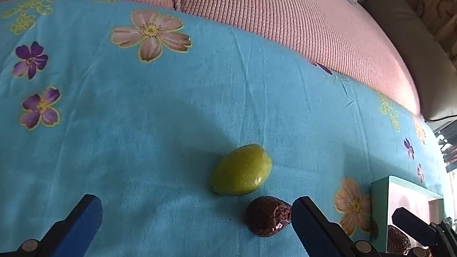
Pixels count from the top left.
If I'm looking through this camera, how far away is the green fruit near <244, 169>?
170 millimetres, roughly.

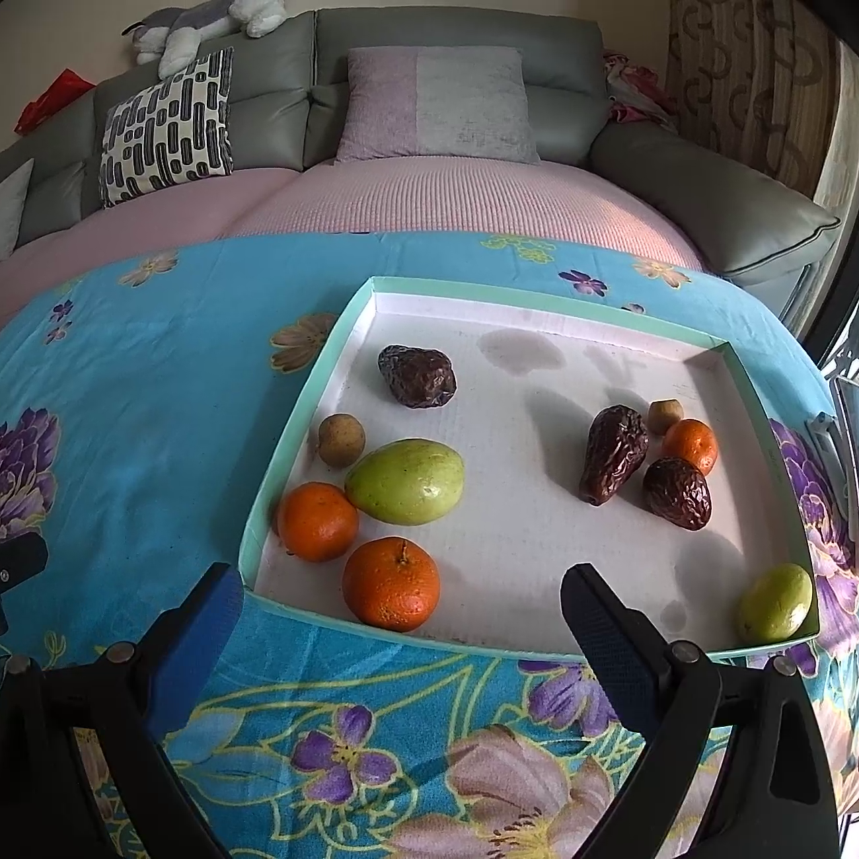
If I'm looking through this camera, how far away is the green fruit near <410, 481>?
169 millimetres, roughly.

